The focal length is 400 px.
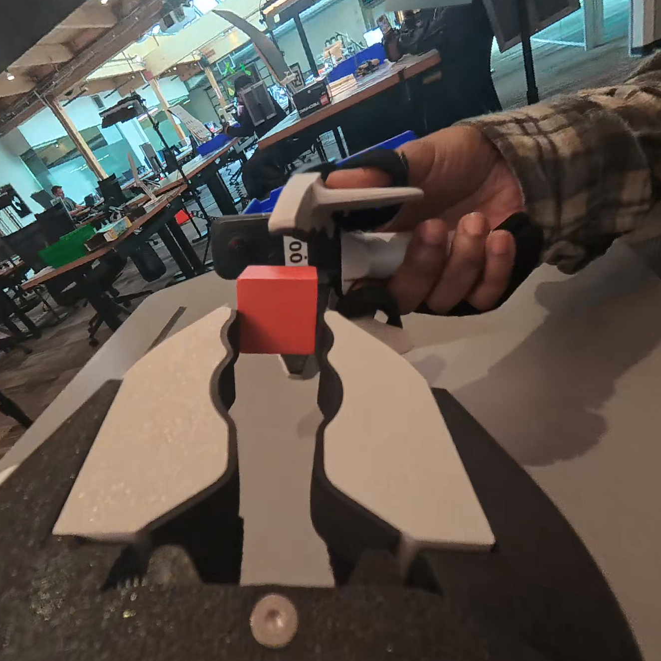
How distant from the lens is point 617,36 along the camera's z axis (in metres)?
4.18

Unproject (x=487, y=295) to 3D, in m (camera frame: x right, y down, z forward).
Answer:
(0.084, -0.018, 0.236)

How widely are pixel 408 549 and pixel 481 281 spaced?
7.62 inches

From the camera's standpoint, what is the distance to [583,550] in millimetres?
67

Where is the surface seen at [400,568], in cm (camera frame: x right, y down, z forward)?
(1.0, 3.8, 6.5)

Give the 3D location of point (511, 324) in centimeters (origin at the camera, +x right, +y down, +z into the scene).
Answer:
(14.7, -0.3, 36.1)

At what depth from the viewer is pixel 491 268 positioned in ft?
0.74

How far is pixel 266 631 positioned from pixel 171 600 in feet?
0.04

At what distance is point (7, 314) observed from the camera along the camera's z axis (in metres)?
3.64

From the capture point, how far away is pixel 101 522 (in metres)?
0.06

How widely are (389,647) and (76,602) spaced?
41 millimetres

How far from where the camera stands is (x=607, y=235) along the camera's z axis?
0.29 metres

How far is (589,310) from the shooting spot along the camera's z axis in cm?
34.2

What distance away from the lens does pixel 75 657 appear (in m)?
0.04

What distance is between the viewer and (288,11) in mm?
2383
